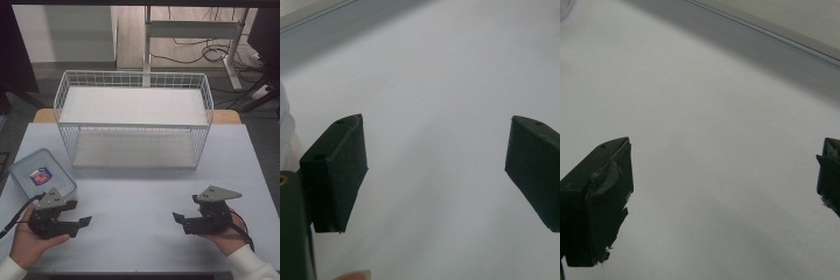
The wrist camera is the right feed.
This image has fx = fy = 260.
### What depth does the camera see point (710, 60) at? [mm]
I'd estimate 246 millimeters.

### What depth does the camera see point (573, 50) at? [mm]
I'd estimate 270 millimeters.

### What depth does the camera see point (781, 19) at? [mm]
I'd estimate 250 millimeters.

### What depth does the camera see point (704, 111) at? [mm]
I'd estimate 214 millimeters.

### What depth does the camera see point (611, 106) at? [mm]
I'd estimate 224 millimeters.

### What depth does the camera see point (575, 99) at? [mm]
I'd estimate 232 millimeters.

